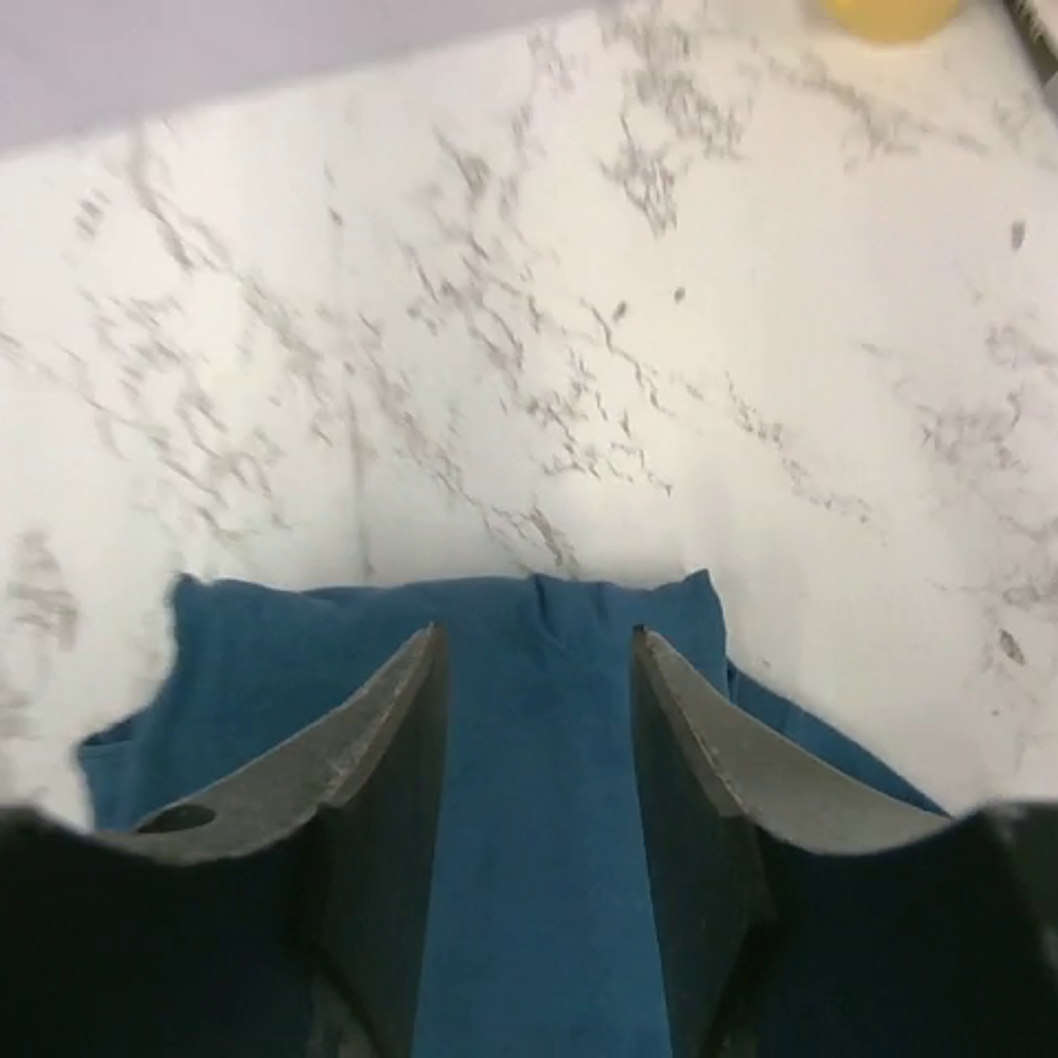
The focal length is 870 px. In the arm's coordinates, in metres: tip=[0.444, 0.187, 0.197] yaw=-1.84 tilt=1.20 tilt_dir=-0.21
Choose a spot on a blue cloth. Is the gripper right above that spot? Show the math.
Blue cloth: at (541, 935)
Where the gripper would land: (612, 739)
Error right in the image ≈ -0.025 m
Error up in the image ≈ -0.062 m
Image right, in the arm's axes = (cos(yaw), sin(yaw)) = (cos(-1.84), sin(-1.84)) = (-0.266, -0.964)
Image up, in the arm's axes = (-sin(yaw), cos(yaw)) = (0.964, -0.266)
Move = error right × image right + error up × image up = -0.025 × (-0.266, -0.964) + (-0.062) × (0.964, -0.266) = (-0.053, 0.041) m
Goal = tip + move = (0.444, 0.187) + (-0.053, 0.041) = (0.391, 0.228) m
Length of the move = √((-0.053)² + 0.041²) = 0.067 m
Lined up (within 0.02 m)? 0.067 ≥ 0.02, so no
